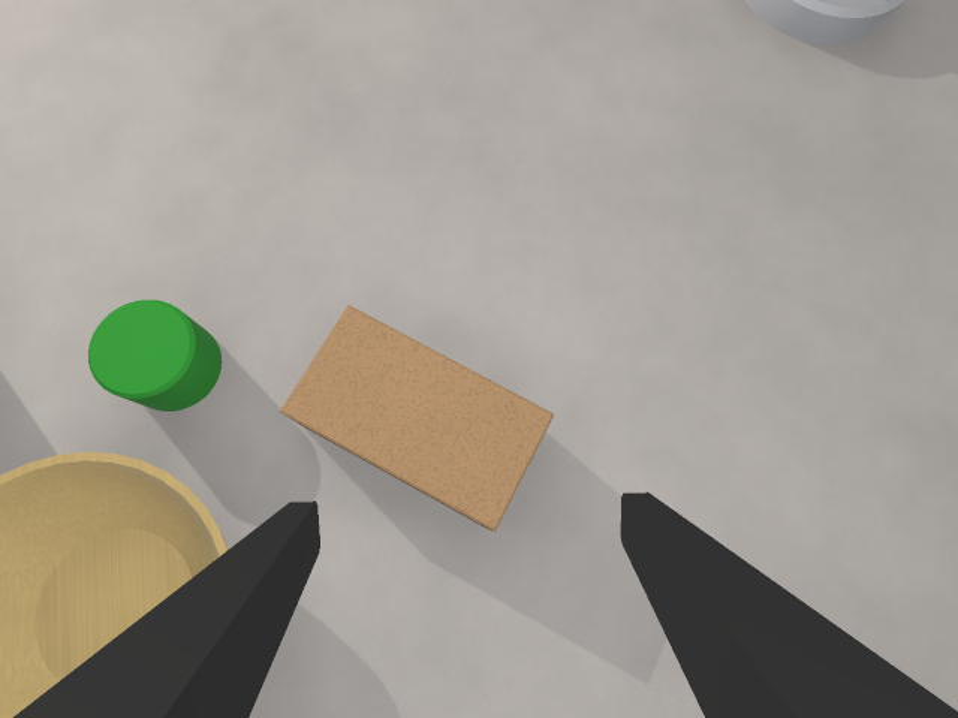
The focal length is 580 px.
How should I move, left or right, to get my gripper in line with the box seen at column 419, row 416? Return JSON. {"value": "left"}
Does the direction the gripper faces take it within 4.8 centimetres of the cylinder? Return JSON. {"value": false}
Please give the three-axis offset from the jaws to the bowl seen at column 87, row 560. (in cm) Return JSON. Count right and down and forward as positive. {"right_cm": -14.3, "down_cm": 4.9, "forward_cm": 7.2}
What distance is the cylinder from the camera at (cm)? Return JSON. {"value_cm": 21.3}
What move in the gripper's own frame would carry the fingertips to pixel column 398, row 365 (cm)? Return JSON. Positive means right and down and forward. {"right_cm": -2.6, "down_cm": -2.3, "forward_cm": 7.8}
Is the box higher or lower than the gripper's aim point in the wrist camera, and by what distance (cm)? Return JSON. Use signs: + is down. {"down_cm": -0.6}
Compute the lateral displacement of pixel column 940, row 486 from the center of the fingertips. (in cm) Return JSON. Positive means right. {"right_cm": 19.9}
